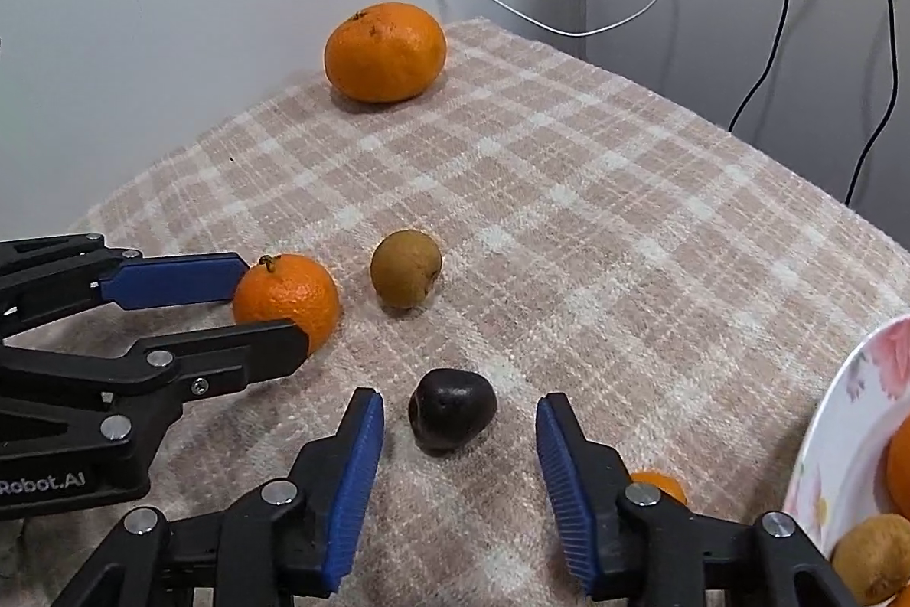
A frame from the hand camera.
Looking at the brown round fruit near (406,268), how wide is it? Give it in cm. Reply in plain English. Side to side, the width of the brown round fruit near (406,268) is about 2.4 cm.
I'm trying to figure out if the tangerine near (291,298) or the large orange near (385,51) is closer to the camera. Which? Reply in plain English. In the comparison between the tangerine near (291,298) and the large orange near (385,51), the closer to the camera is the tangerine.
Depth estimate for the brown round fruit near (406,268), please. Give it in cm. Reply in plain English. The photo places the brown round fruit near (406,268) at a depth of 15.7 cm.
